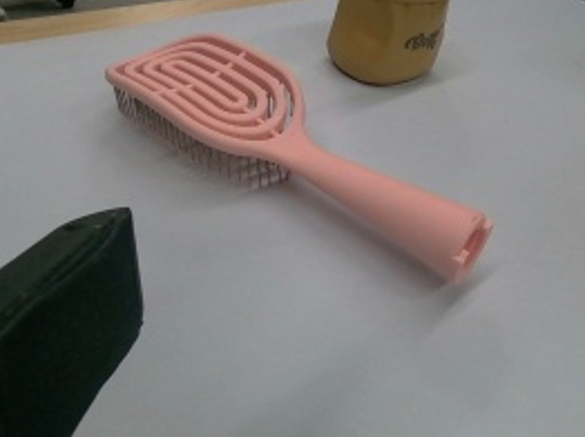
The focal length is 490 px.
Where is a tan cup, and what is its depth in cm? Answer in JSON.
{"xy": [385, 41], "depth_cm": 32.6}
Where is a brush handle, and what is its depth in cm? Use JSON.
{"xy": [436, 228], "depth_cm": 19.2}
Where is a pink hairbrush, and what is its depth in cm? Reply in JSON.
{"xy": [204, 88], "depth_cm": 25.1}
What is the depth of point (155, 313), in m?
0.180
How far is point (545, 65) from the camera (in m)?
0.420
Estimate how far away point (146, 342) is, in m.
0.171
